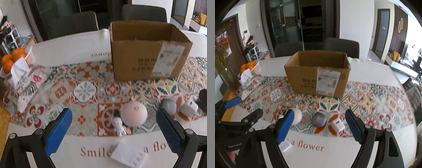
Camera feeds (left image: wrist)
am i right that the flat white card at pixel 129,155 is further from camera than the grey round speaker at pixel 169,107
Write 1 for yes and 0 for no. 0
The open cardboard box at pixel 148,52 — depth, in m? 0.251
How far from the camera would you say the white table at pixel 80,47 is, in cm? 52.5
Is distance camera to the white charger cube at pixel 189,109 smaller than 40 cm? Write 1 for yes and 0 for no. 1
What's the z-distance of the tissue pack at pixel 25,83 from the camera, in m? 0.339
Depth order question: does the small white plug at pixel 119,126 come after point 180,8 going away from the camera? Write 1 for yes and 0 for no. 0
